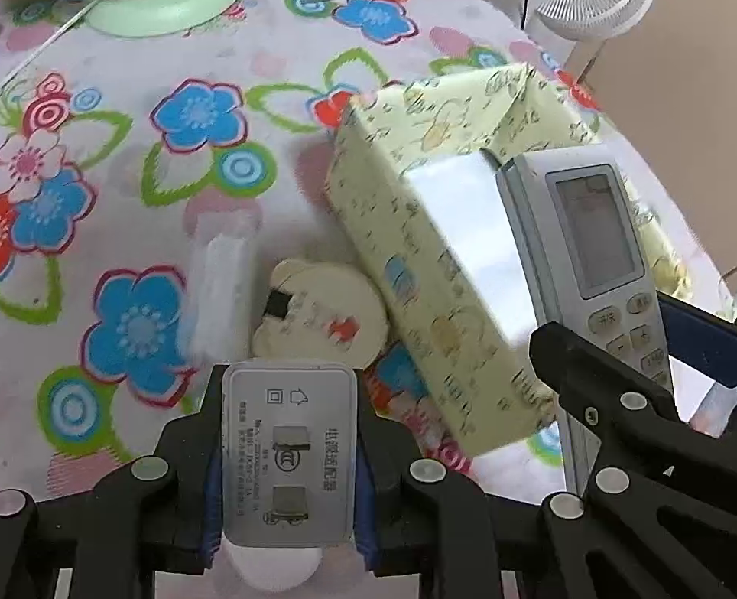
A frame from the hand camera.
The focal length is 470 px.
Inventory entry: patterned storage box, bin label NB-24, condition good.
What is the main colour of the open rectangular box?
Pale yellow
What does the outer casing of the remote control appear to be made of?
The outer casing appears to be made of plastic.
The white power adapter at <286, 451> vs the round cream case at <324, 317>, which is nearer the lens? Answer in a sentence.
In the depth comparison of the white power adapter at <286, 451> and the round cream case at <324, 317>, the closer one is the white power adapter.
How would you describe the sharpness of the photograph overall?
Somewhat soft and slightly grainy
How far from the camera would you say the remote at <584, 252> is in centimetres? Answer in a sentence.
The camera is separated from the remote at <584, 252> by 13.4 centimeters.
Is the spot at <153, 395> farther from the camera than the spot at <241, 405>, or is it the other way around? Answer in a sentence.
Comparing the spot at <241, 405> and the spot at <153, 395>, the more distant object is the spot at <153, 395>.
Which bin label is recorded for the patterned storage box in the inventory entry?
The recorded bin label is NB-24.
